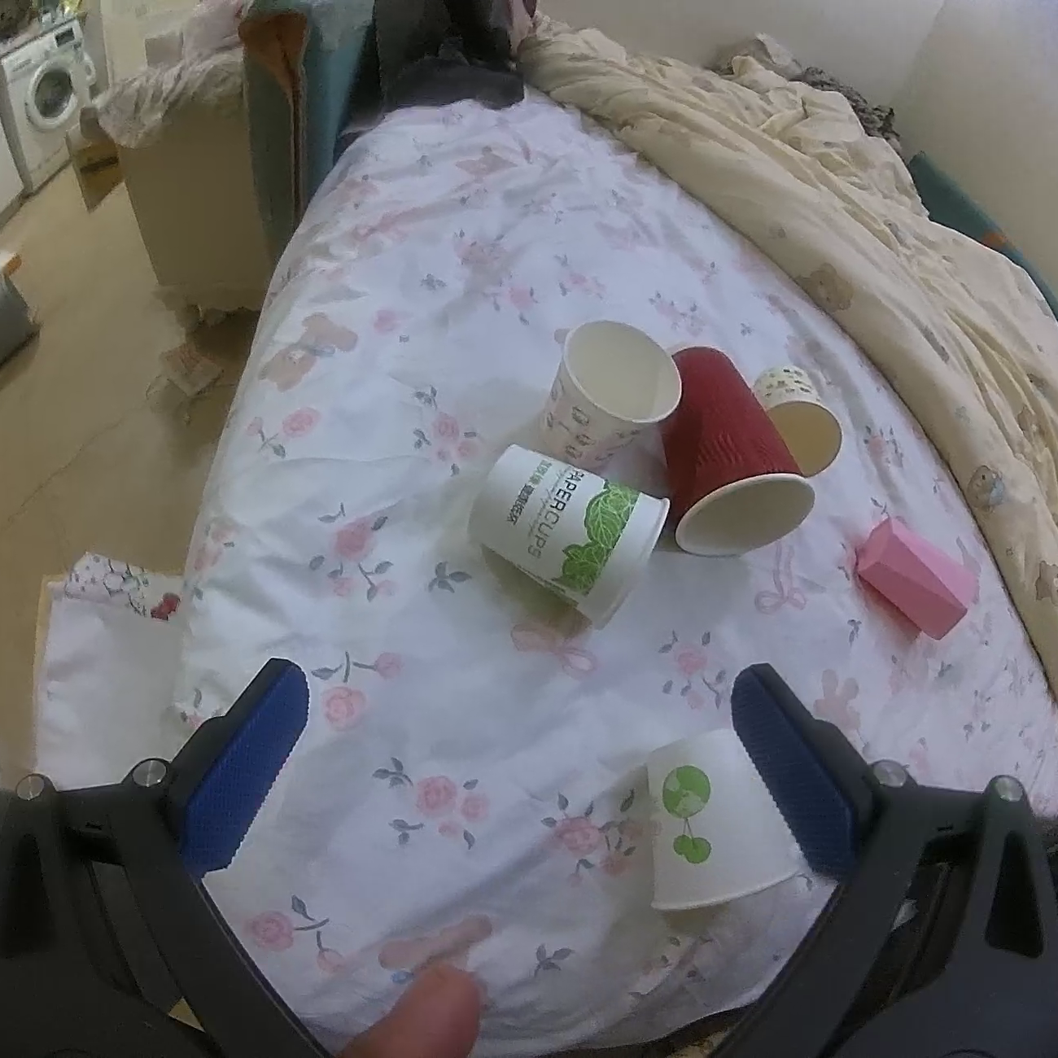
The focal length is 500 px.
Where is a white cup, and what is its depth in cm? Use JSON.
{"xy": [576, 531], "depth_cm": 22.2}
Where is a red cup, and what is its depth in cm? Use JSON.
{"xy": [739, 490], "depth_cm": 24.4}
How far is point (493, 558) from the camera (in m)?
0.265
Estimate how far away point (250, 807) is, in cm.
7.5
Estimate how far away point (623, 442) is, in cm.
27.3
